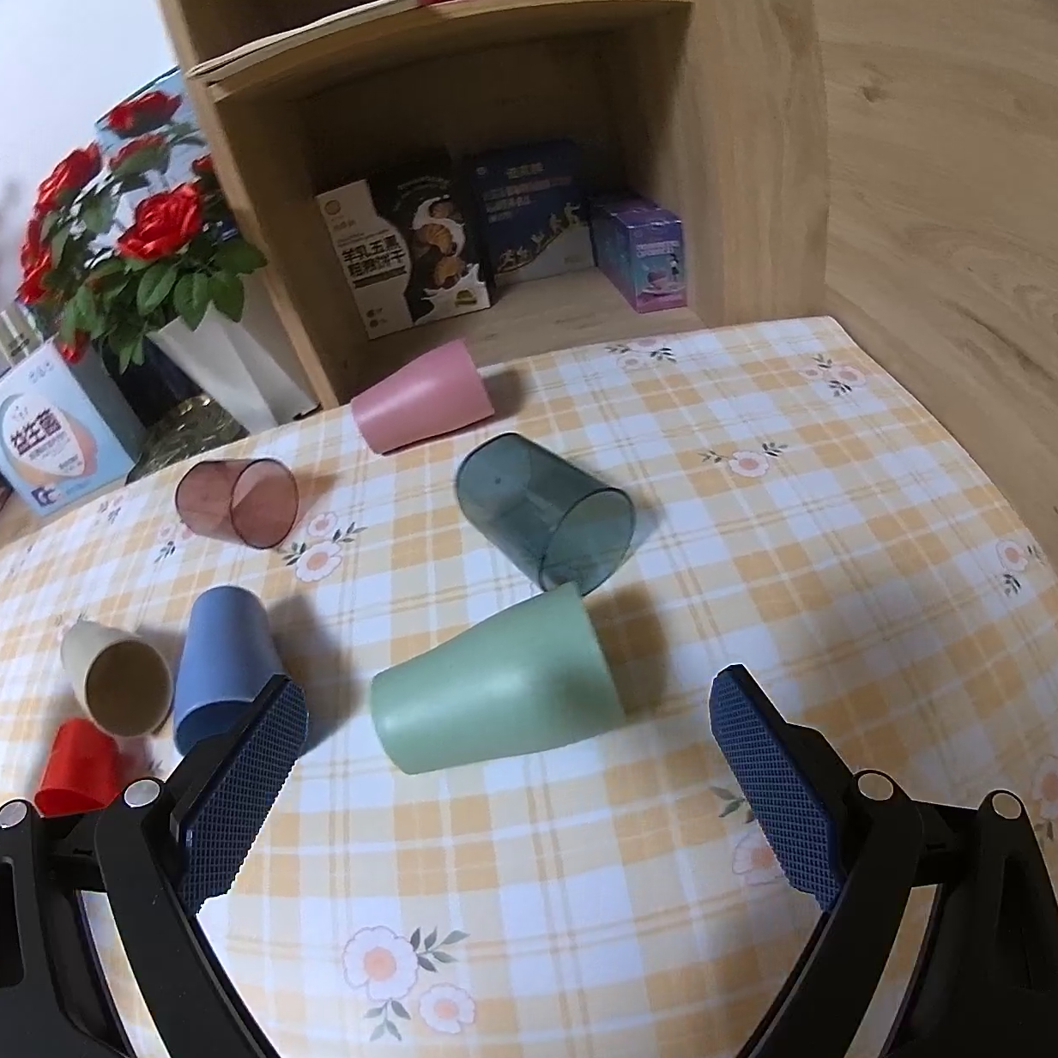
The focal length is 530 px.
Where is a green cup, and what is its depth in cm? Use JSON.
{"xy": [523, 682], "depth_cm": 20.8}
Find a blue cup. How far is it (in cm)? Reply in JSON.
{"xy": [228, 659], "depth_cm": 24.8}
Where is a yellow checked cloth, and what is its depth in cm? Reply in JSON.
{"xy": [586, 911], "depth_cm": 19.0}
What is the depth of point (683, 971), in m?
0.16
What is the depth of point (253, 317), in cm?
45.5
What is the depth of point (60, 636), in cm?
38.9
